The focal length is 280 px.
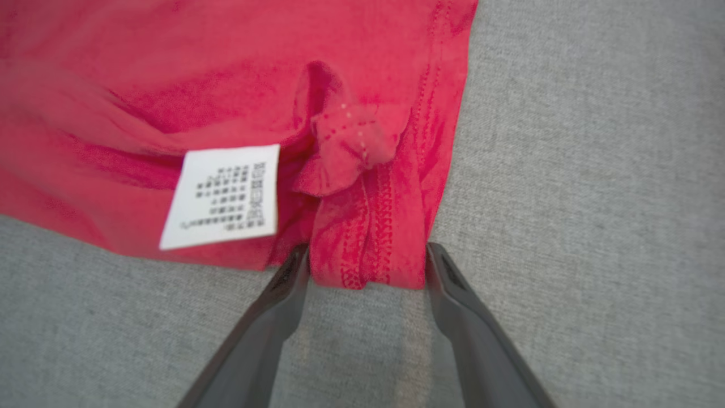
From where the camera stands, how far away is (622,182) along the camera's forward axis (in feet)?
0.35

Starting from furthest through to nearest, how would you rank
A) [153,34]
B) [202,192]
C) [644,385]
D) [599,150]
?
[153,34] > [599,150] > [644,385] > [202,192]

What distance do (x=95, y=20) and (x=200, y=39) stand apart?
68mm

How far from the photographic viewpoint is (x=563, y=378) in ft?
0.30

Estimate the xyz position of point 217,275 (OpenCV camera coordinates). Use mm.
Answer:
(-55, 18, 108)

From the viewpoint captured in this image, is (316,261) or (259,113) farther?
(259,113)

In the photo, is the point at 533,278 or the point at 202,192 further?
the point at 533,278

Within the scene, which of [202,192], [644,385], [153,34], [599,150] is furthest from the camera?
[153,34]

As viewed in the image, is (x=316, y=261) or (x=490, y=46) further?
(x=490, y=46)

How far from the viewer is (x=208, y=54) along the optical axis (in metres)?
0.13

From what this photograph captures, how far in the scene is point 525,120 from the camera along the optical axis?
0.380ft

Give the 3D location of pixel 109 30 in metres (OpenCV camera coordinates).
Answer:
(-0.129, -0.101, 0.137)

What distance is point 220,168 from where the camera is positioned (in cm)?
7.4

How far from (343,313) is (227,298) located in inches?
1.74

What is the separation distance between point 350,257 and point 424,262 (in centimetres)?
2.6

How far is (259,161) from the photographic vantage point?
7.4 centimetres

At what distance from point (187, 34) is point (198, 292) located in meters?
0.12

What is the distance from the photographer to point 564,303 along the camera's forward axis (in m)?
0.10

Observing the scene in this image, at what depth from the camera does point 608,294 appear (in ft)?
0.32

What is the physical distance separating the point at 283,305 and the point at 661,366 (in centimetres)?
12.8

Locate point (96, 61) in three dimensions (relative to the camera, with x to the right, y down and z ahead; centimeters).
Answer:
(-13.1, -8.3, 13.3)

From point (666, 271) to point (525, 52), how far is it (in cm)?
10.7

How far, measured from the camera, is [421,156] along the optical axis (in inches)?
4.29
